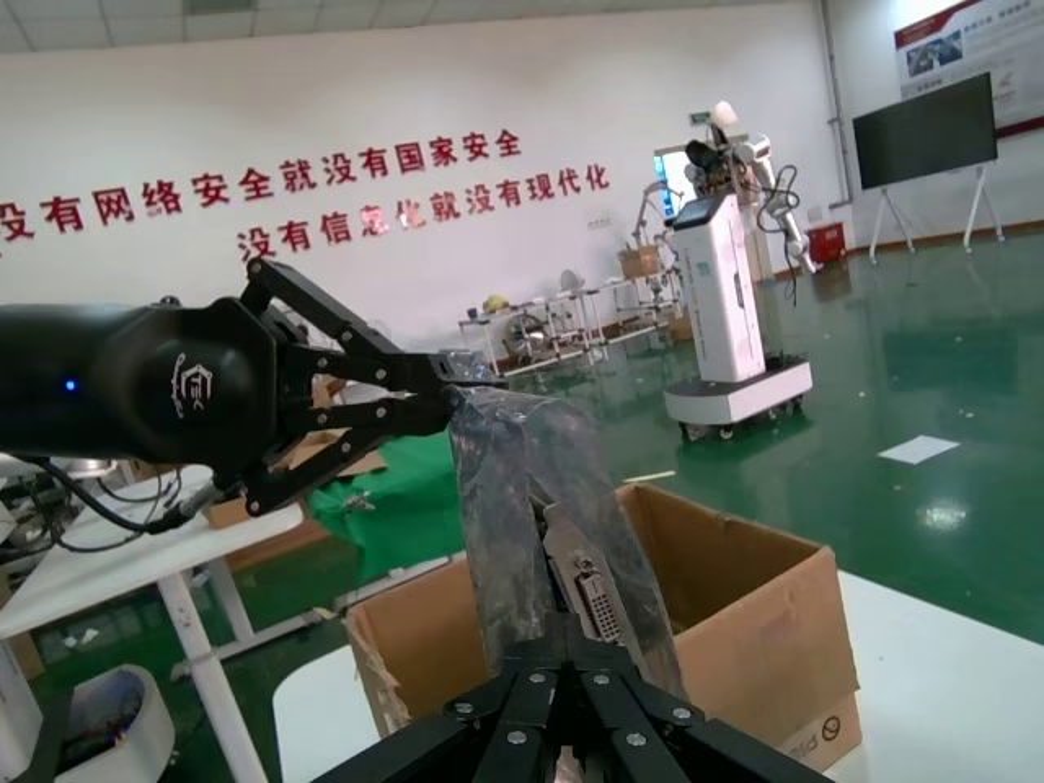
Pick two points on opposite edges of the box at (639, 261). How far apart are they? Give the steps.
Actual size ≈ 34.8 cm
Edge pixels: (622, 265), (660, 258)
Size in pixels = √((660 − 622)² + (265 − 258)²) = 39 px
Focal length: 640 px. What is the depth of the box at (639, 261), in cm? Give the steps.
Depth = focal length × actual size / size in pixels = 640 × 34.8 / 39 = 571.1 cm
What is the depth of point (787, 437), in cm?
299.0
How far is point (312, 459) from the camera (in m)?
0.280
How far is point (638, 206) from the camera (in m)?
6.476
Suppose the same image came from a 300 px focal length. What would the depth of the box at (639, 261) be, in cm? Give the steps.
Depth = focal length × actual size / size in pixels = 300 × 34.8 / 39 = 267.7 cm
